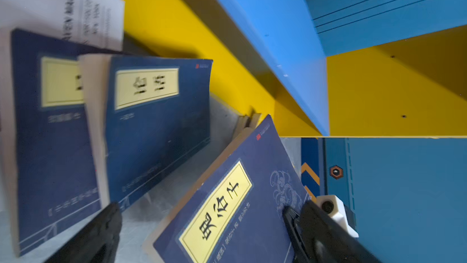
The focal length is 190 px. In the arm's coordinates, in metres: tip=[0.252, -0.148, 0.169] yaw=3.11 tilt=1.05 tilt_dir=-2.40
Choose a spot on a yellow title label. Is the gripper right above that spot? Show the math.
Yellow title label: pixel (59, 71)
Where the gripper would land: (107, 183)
Gap right in the picture ≈ -0.045 m
Gap up in the picture ≈ 0.081 m
Picture right, in the arm's axes = (cos(yaw), sin(yaw)) = (cos(3.11), sin(3.11)) = (-1.000, 0.032)
Picture up, in the arm's axes = (-sin(yaw), cos(yaw)) = (-0.032, -1.000)
Move = gap right × picture right + gap up × picture up = -0.045 × (-1.000, 0.032) + 0.081 × (-0.032, -1.000) = (0.042, -0.082) m
Goal = tip + move = (0.252, -0.148) + (0.042, -0.082) = (0.294, -0.230) m
Distance to move = √(0.042² + (-0.082)²) = 0.092 m
Lined up (within 0.02 m)? 0.092 ≥ 0.02, so no
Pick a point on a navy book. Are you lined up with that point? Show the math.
Navy book: pixel (222, 235)
Where the gripper would land: (107, 183)
Gap right in the picture ≈ 0.067 m
Gap up in the picture ≈ -0.041 m
Picture right, in the arm's axes = (cos(yaw), sin(yaw)) = (cos(3.11), sin(3.11)) = (-1.000, 0.032)
Picture up, in the arm's axes = (-sin(yaw), cos(yaw)) = (-0.032, -1.000)
Move = gap right × picture right + gap up × picture up = 0.067 × (-1.000, 0.032) + (-0.041) × (-0.032, -1.000) = (-0.066, 0.043) m
Goal = tip + move = (0.252, -0.148) + (-0.066, 0.043) = (0.186, -0.105) m
Distance to move = √((-0.066)² + 0.043²) = 0.079 m
Lined up (within 0.02 m)? 0.079 ≥ 0.02, so no
